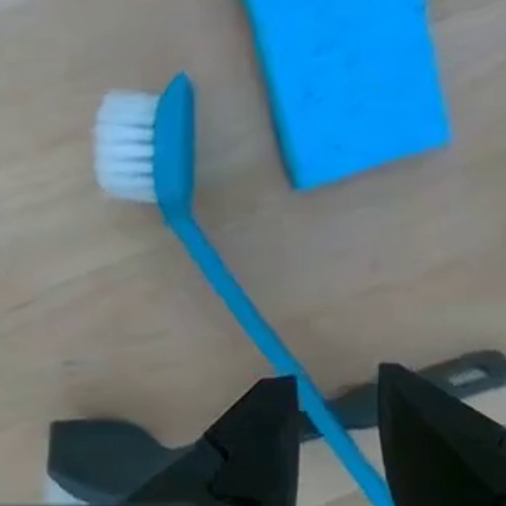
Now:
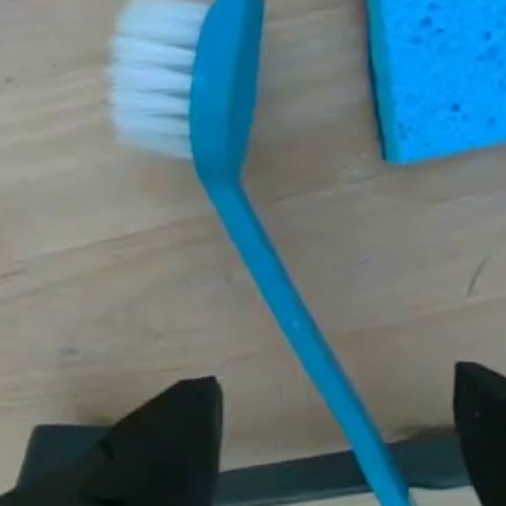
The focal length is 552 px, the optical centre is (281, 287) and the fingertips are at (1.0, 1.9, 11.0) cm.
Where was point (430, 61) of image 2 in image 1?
[315, 116]
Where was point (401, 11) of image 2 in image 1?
[289, 82]
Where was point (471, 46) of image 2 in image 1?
[341, 103]
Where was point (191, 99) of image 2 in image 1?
[153, 161]
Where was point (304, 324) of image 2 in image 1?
[254, 316]
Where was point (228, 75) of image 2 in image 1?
[178, 141]
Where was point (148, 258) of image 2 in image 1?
[126, 282]
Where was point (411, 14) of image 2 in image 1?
[297, 84]
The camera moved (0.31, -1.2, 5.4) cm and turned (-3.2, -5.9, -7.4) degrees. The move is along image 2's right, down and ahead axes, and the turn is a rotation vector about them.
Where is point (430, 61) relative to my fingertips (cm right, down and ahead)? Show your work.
In image 1: (315, 116)
Lens distortion: small
Corrected for the turn = (315, 116) rotated by (3.2, 5.9, 7.4) degrees = (398, 89)
Shift in x = 398 - 430 = -32 px
Pixels from centre = 398 - 281 = 117 px
Depth = (focal length * move right - pixels from centre * move ahead) / shift = (552 * 0.31 - 117 * 5.4) / (-32) = (171.12 - 631.8) / (-32) = -460.68 / (-32) = 14.4 cm
Right of the camera = (x - centre x) * depth / focal length = (430 - 281) * 14.4 / 552 = 3.9 cm
Down from the camera = (y - centre y) * depth / focal length = (61 - 287) * 14.4 / 552 = -5.9 cm
Offset = (right, down, depth) - fingertips = (3.9, -5.9, 14.4) - (1.0, 1.9, 11.0) = (2.9, -7.8, 3.4) cm
If I closed now, would that point be between the fingertips? no
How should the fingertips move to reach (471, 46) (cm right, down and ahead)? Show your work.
In image 1: (341, 103)
Lens distortion: small
Corrected for the turn = (341, 103) rotated by (3.2, 5.9, 7.4) degrees = (427, 78)
Shift in x = 427 - 471 = -44 px
Pixels from centre = 427 - 281 = 146 px
Depth = (focal length * move right - pixels from centre * move ahead) / shift = (552 * 0.31 - 146 * 5.4) / (-44) = (171.12 - 788.4) / (-44) = -617.28 / (-44) = 14.0 cm
Right of the camera = (x - centre x) * depth / focal length = (471 - 281) * 14.0 / 552 = 4.8 cm
Down from the camera = (y - centre y) * depth / focal length = (46 - 287) * 14.0 / 552 = -6.1 cm
Offset = (right, down, depth) - fingertips = (4.8, -6.1, 14.0) - (1.0, 1.9, 11.0) = (3.8, -8.0, 3.0) cm
If I closed now, would that point be between the fingertips? no
